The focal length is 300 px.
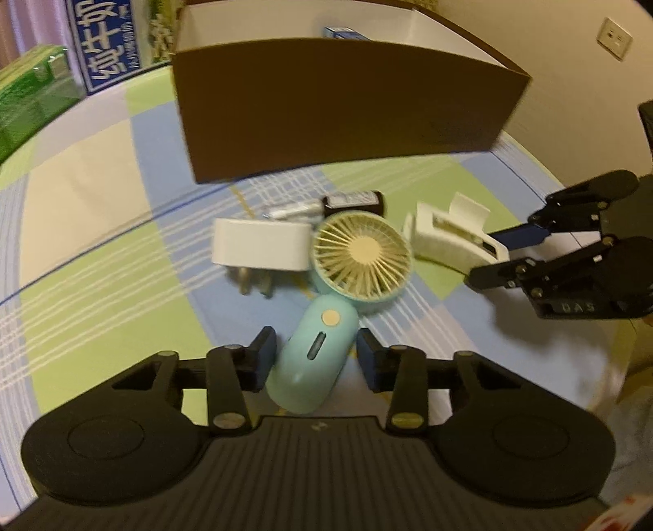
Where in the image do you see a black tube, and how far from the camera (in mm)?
(352,201), 215 mm

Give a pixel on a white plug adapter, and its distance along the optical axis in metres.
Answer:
(261, 247), 0.163 metres

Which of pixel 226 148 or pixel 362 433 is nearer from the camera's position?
pixel 362 433

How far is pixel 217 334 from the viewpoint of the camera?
0.178 meters

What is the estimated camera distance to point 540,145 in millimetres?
678

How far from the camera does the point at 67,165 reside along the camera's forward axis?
0.236 metres

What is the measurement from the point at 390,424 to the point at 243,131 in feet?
0.688

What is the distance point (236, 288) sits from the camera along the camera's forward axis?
19.6cm

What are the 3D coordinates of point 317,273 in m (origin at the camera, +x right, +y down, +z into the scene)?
(-0.001, 0.007, 0.171)

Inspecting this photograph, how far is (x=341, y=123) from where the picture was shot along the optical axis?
9.05 inches

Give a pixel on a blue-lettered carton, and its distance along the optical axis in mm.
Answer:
(106, 44), 262 mm

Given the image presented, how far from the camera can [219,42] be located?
319 mm

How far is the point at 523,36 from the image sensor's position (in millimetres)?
521

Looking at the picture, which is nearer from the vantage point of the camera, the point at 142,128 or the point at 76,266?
the point at 76,266

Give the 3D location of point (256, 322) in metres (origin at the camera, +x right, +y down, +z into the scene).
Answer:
(-0.039, 0.039, 0.185)

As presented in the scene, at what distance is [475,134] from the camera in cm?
28.7

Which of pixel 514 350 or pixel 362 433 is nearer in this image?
pixel 362 433

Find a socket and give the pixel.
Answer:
[614, 39]

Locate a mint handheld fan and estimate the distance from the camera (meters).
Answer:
(326, 322), 0.148 meters

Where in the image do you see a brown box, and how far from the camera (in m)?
(335, 106), 0.213 m

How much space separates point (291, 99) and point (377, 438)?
21.0 cm

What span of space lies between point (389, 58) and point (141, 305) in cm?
24.8

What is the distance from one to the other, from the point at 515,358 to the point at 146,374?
0.233 metres
